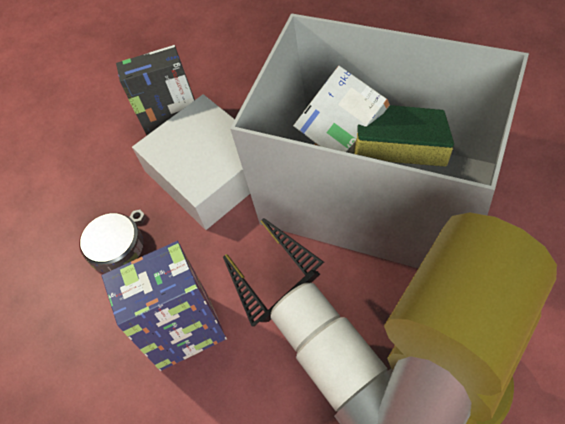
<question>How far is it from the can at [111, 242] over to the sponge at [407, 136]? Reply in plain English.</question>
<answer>The direct distance between the can at [111, 242] and the sponge at [407, 136] works out to 0.438 m.</answer>
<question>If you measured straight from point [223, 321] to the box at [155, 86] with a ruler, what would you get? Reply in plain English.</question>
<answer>The 3D distance between point [223, 321] and the box at [155, 86] comes to 0.359 m.</answer>
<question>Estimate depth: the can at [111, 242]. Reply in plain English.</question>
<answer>The depth of the can at [111, 242] is 0.878 m.</answer>
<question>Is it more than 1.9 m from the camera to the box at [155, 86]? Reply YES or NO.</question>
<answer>NO</answer>
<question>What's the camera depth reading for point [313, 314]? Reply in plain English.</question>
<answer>Point [313, 314] has a depth from the camera of 0.690 m.</answer>
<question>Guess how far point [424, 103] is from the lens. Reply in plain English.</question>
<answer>The depth at point [424, 103] is 0.851 m.</answer>
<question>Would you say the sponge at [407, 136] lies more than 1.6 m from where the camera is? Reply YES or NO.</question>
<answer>NO</answer>
